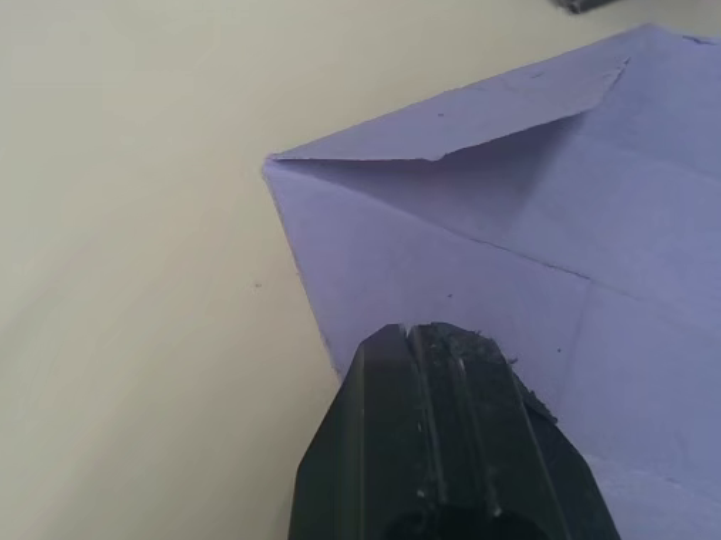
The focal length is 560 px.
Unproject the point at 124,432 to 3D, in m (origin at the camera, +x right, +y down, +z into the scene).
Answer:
(-0.042, 0.029, 0.099)

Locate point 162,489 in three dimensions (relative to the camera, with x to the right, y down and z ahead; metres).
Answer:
(-0.033, 0.037, 0.093)

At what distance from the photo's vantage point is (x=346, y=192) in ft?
0.373

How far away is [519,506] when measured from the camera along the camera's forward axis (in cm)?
5.4

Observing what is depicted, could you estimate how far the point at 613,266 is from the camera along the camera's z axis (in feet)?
0.346

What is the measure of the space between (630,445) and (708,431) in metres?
0.013

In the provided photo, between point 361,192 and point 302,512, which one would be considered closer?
point 302,512

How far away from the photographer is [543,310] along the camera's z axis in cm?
10.2

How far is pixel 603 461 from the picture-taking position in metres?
0.087

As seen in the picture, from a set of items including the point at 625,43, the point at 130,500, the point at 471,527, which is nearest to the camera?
the point at 471,527

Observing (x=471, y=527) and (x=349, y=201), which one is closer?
(x=471, y=527)

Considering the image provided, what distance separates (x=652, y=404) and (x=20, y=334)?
4.71 inches

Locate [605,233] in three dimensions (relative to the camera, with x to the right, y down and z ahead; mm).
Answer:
(48, -7, 109)

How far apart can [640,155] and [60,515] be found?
5.15 inches

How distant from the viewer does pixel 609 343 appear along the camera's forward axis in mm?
99

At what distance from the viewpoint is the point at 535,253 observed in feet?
0.351

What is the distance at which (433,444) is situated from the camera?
60mm

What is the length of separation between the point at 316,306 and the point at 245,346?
0.050ft

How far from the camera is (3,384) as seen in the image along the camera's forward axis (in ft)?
0.351

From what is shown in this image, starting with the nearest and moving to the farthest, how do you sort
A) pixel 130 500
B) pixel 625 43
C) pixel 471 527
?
pixel 471 527 → pixel 130 500 → pixel 625 43

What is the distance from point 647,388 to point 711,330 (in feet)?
0.058
